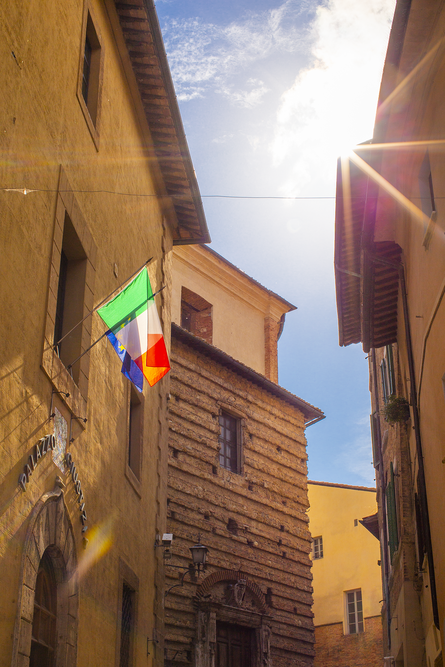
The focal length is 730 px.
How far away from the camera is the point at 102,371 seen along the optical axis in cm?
824

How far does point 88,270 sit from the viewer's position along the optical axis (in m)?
7.76

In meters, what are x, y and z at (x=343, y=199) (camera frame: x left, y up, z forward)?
(-1.81, 2.02, 10.86)

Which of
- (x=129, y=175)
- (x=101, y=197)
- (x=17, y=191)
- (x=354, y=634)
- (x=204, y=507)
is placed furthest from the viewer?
(x=354, y=634)

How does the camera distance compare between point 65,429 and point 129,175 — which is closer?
point 65,429

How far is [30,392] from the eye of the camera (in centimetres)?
579

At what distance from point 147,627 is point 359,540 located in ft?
57.3

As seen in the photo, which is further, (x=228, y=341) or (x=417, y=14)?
(x=228, y=341)

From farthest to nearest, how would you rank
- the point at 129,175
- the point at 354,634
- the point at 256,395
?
the point at 354,634, the point at 256,395, the point at 129,175

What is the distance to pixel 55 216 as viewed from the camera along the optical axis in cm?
670

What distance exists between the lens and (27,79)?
6152 millimetres

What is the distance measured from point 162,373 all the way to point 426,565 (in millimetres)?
4283

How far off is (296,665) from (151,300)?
11.3 meters

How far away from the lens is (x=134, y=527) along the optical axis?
30.3ft

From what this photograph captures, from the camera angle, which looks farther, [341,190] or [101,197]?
[341,190]

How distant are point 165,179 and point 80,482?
6743mm

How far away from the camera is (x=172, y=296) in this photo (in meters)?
17.5

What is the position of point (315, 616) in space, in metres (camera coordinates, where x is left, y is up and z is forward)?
(-3.30, -10.06, 25.75)

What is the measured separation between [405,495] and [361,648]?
1420cm

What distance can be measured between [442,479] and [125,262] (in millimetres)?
4836

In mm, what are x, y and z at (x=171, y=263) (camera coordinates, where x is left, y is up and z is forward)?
(975, 1335, 13828)

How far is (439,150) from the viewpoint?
7359 millimetres

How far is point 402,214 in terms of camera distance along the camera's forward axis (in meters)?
10.1
